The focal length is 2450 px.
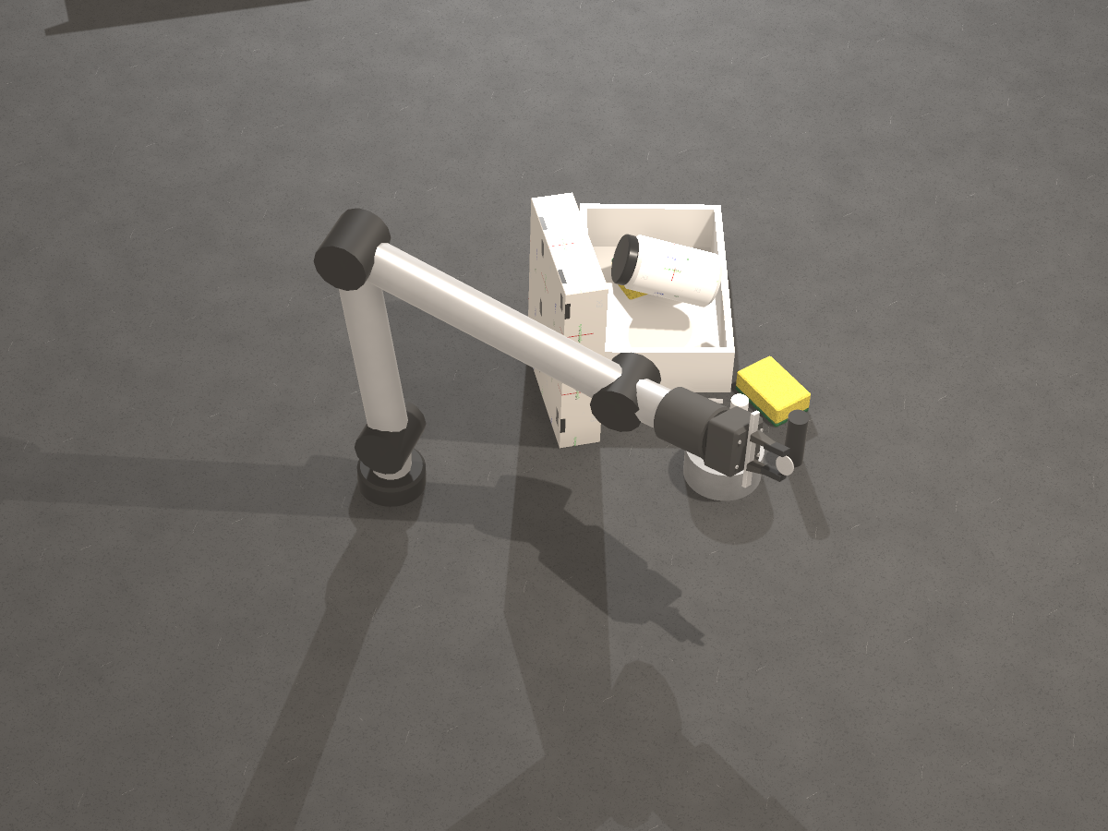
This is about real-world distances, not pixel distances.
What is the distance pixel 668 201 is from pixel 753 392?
0.429 meters

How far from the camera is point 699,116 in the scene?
12.225 ft

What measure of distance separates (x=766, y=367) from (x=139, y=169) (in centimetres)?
99.4

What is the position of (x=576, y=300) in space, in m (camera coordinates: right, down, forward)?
(0.028, -0.143, 3.047)

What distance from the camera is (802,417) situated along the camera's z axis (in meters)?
3.172

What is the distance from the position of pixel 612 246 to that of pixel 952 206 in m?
0.513

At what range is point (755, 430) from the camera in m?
2.905

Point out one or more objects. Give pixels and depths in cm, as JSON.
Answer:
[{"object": "box", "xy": [566, 306], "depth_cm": 304.9}, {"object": "jar", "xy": [667, 270], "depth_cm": 329.2}]

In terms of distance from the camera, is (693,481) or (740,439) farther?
(693,481)

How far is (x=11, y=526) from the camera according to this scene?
3.114m

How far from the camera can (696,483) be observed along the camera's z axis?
3.174 metres

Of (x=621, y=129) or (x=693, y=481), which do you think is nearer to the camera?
(x=693, y=481)

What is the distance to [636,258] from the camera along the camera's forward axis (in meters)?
3.283

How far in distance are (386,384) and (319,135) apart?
763mm

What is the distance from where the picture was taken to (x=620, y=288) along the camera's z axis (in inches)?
135.67

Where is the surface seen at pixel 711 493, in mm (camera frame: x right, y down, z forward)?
(204, 101, 3171)

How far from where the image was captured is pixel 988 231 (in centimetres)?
355.9

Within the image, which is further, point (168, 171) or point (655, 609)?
point (168, 171)
